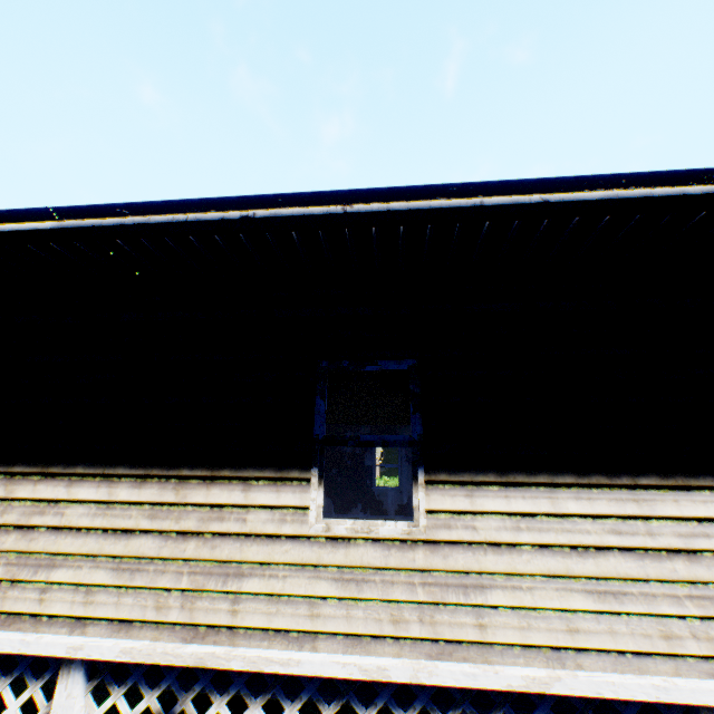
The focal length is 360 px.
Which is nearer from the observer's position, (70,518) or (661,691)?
(661,691)

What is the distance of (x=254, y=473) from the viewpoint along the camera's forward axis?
3.39 m

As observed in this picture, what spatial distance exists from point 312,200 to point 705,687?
4.52 metres

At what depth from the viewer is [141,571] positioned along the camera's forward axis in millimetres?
3223

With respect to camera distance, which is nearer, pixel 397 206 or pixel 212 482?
pixel 397 206

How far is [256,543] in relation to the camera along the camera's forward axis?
320cm

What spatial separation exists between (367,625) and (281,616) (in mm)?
726

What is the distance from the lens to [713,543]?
2.87m

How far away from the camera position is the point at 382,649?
9.41ft

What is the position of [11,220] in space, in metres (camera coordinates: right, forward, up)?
(-2.90, 3.00, 1.15)

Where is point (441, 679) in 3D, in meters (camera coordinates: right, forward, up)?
(0.63, 2.68, -2.43)

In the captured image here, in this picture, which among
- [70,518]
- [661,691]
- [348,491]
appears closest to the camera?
[661,691]

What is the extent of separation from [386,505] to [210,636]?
10.1 meters

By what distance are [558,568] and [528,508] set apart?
486 mm

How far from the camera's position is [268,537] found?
321 centimetres

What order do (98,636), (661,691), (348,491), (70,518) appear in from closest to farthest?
1. (661,691)
2. (98,636)
3. (70,518)
4. (348,491)

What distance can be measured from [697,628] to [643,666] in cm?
52

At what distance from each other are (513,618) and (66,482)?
14.0ft

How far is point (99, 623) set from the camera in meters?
3.12

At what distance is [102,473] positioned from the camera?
3.54 m

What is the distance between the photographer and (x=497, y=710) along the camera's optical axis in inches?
108

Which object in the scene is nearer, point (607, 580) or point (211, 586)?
point (607, 580)

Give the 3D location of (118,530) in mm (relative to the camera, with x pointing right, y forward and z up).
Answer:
(-2237, 3354, -1630)
